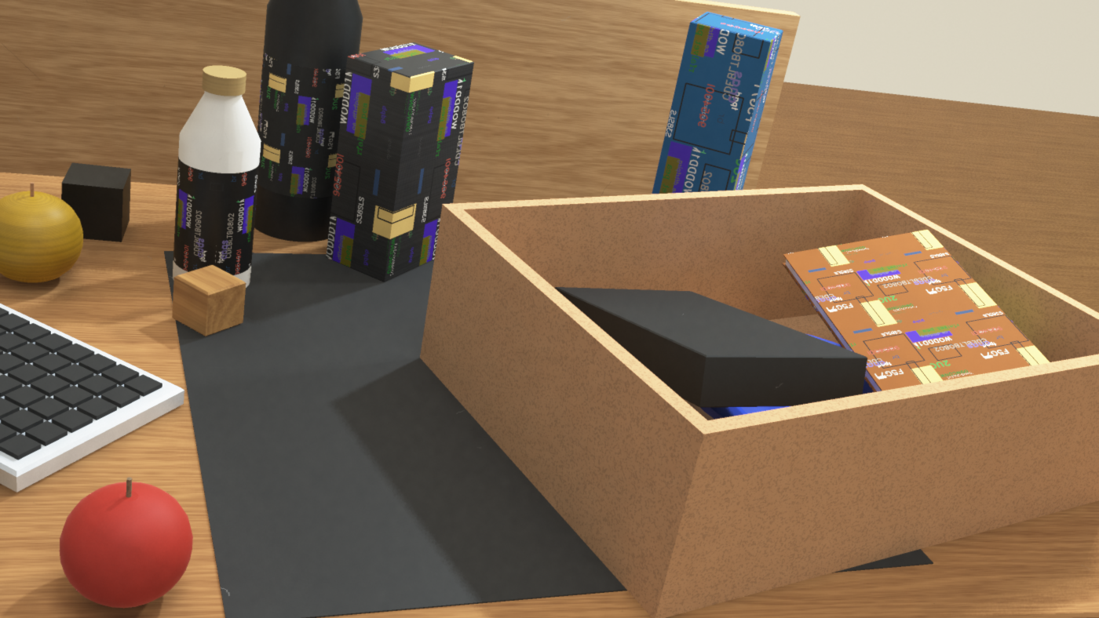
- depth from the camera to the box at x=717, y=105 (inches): 44
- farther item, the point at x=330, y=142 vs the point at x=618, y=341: point at x=330, y=142
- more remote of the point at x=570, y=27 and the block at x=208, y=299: point at x=570, y=27
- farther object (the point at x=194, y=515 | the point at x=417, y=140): point at x=417, y=140
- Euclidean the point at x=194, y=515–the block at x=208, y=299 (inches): 8
